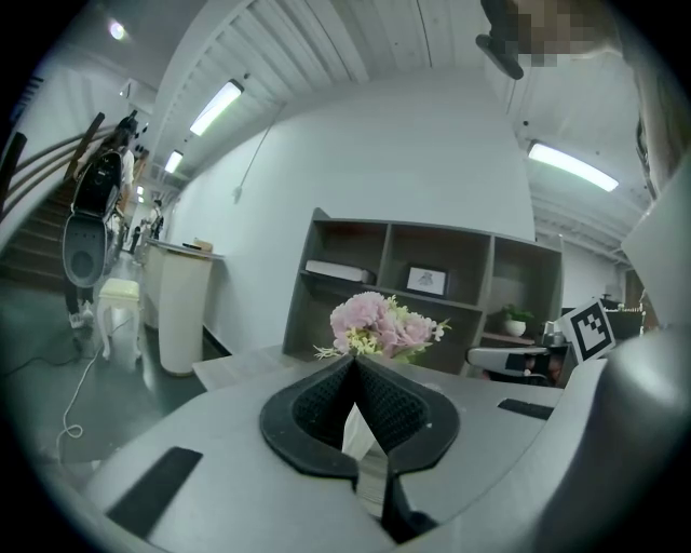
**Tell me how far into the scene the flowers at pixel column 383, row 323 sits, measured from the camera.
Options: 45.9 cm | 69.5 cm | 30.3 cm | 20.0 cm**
20.0 cm

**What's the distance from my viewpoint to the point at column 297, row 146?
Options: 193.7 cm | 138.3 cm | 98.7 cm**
98.7 cm

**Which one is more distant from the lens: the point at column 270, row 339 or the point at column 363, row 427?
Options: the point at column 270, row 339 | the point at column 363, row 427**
the point at column 270, row 339

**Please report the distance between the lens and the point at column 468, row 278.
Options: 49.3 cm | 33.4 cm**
49.3 cm

